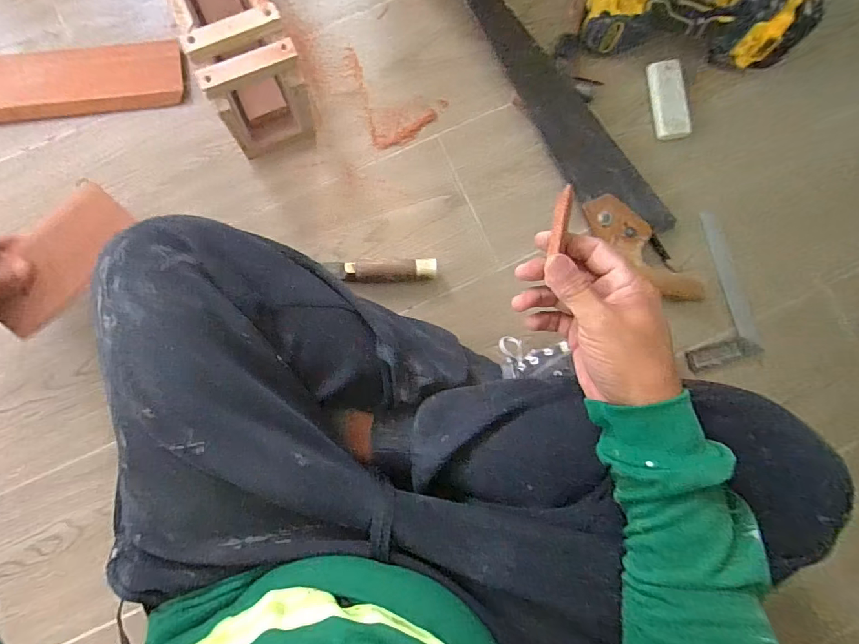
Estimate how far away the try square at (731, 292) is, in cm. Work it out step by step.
Edge pixels: (700, 213), (743, 361)
Physical size ~ 20.8 cm
Size in pixels = sqrt((743 - 700)**2 + (361 - 213)**2) = 154 px
Focal length ~ 430 px
Depth = focal length * physical size / size in pixels = 430 * 20.8 / 154 = 58.1 cm
